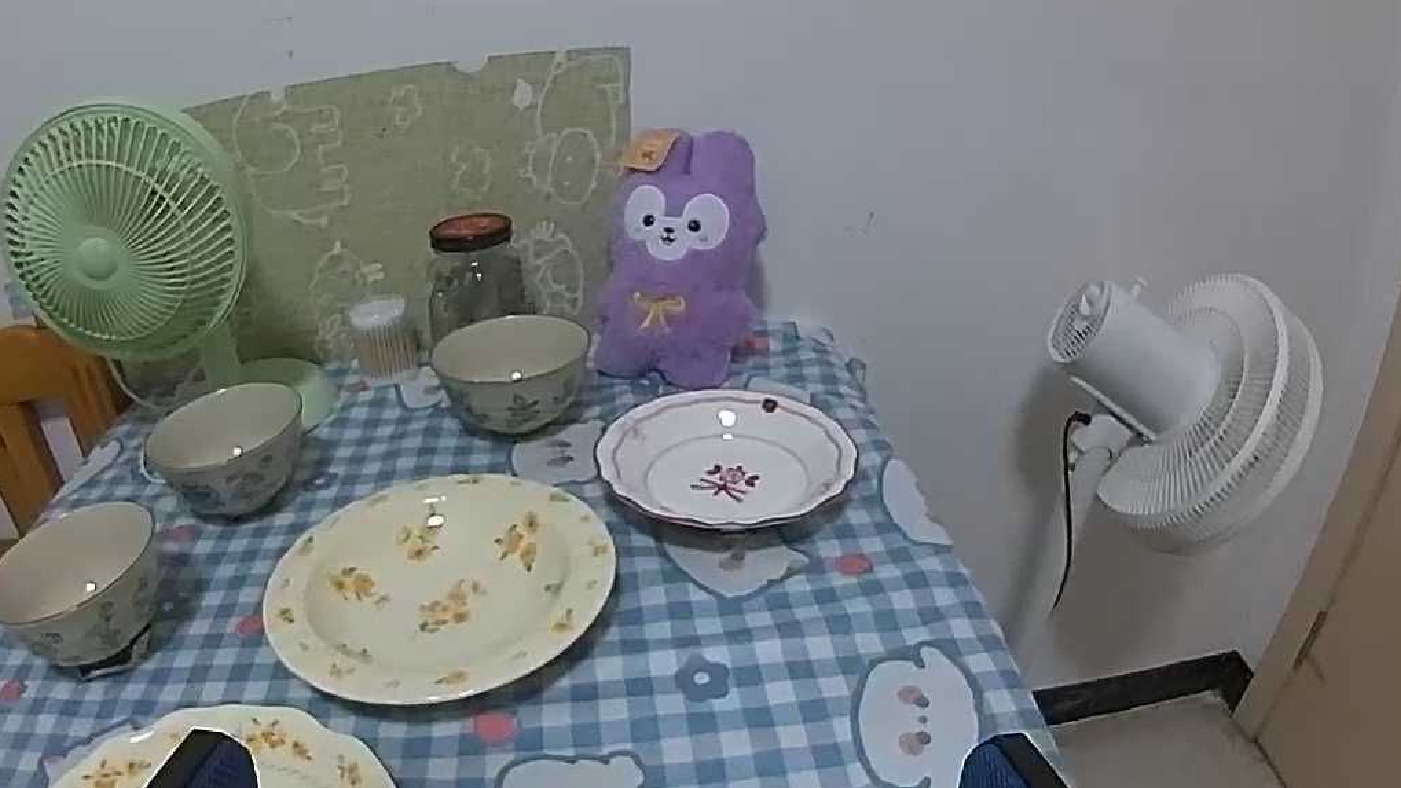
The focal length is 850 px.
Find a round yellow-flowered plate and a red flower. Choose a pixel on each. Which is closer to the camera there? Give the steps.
Round yellow-flowered plate: at (442, 587), depth ≈ 50.8 cm
Red flower: at (726, 462), depth ≈ 60.5 cm
Compare the depths: 50.8 < 60.5
Closer to the camera: round yellow-flowered plate
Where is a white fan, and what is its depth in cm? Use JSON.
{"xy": [1192, 406], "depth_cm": 64.4}
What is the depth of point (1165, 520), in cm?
65.2
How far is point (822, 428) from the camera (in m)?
0.592
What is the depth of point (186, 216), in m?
0.520
